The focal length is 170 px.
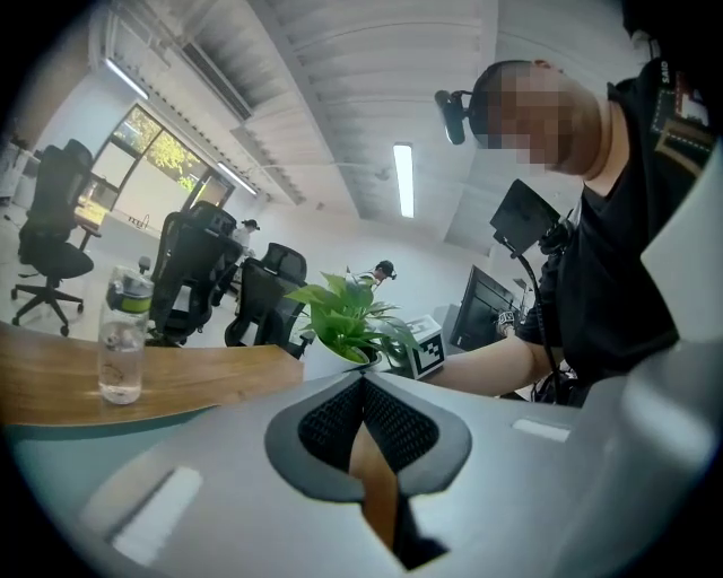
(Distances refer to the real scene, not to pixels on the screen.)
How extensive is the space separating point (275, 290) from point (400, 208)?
8.921ft

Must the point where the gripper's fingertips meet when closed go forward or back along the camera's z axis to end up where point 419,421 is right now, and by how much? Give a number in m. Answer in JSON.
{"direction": "back", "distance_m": 0.041}

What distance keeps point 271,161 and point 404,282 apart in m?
3.643

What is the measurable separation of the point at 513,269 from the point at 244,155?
19.029 feet

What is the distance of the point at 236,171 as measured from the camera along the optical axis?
3.366m

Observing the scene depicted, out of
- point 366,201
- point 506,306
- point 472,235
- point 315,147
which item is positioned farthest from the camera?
point 366,201

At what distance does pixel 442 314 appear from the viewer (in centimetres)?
227.3

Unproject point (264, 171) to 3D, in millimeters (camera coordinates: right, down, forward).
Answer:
(-1976, -2400, 2849)

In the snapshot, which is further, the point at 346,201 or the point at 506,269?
the point at 346,201

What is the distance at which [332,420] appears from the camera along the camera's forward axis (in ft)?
0.243

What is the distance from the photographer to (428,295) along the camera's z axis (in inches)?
110.64

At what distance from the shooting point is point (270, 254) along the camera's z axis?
3.228 ft

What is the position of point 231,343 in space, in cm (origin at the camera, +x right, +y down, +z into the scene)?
(-89.1, 39.3, 97.6)

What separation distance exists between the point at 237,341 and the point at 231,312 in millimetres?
2254

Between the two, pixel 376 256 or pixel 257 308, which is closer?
pixel 257 308

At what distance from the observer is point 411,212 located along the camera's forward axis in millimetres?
2271

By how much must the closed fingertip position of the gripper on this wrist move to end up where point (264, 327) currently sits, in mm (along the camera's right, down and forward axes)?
(-637, 218, 910)

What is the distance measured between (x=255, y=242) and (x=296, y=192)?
1.691 metres

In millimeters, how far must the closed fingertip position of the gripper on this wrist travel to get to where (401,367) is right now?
166

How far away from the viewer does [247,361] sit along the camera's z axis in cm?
39.9

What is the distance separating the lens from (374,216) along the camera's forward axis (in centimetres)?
341.8

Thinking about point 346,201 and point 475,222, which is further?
point 346,201

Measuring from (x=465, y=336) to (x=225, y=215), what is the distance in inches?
73.93

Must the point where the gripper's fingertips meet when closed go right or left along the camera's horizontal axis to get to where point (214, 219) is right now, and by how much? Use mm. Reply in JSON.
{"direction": "left", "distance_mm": 830}

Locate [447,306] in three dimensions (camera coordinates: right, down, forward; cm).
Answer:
(119.4, 27.0, 217.7)

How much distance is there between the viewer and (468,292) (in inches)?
49.95

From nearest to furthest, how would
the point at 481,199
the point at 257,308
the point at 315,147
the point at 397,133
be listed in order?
the point at 257,308, the point at 397,133, the point at 481,199, the point at 315,147
